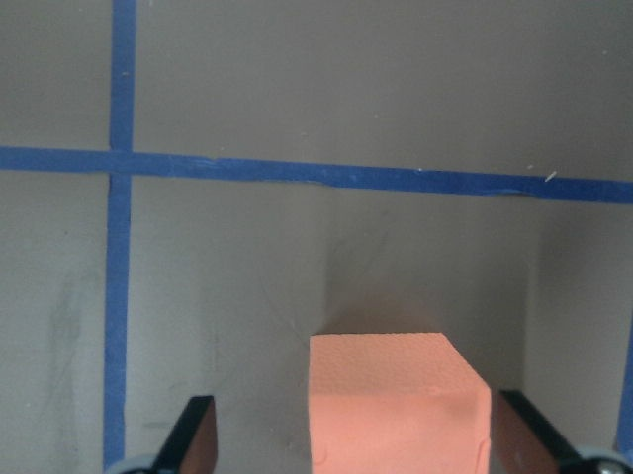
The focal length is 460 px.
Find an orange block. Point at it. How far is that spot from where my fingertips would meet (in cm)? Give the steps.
Where the fingertips would meet: at (352, 403), depth ~ 16.0 cm
Orange block: at (401, 405), depth ~ 14.8 cm
Forward = object depth - fingertip depth = 14.8 - 16.0 = -1.2 cm
Right of the fingertips ~ 1.5 cm
Down from the fingertips ~ -0.4 cm
Straight-line distance = sqrt(forward**2 + right**2 + down**2) = sqrt((-1.2)**2 + 1.5**2 + (-0.4)**2) = 2.0 cm
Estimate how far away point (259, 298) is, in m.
0.20
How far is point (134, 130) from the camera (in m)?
0.20
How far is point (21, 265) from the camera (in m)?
0.20
